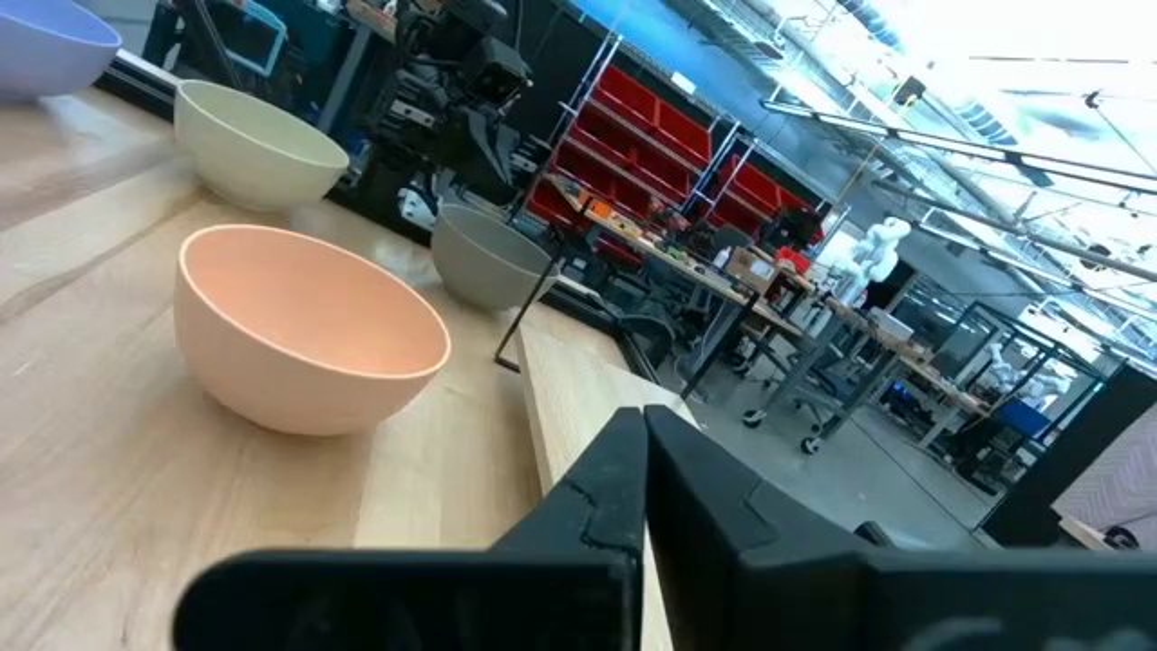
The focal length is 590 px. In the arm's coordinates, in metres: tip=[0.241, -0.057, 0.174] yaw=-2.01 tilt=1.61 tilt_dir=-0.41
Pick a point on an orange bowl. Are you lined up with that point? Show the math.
Orange bowl: at (311, 340)
Spot straight below the gripper: below the picture
Error right in the picture ≈ -0.125 m
Error up in the picture ≈ 0.269 m
Picture right, in the arm's axes = (cos(yaw), sin(yaw)) = (cos(-2.01), sin(-2.01)) = (-0.425, -0.905)
Picture up, in the arm's axes = (-sin(yaw), cos(yaw)) = (0.905, -0.425)
Move = error right × picture right + error up × picture up = -0.125 × (-0.425, -0.905) + 0.269 × (0.905, -0.425) = (0.297, -0.001) m
Goal = tip + move = (0.241, -0.057) + (0.297, -0.001) = (0.538, -0.058) m
Distance to move = √(0.297² + (-0.001)²) = 0.297 m
Lined up (within 0.02 m)? 0.297 ≥ 0.02, so no
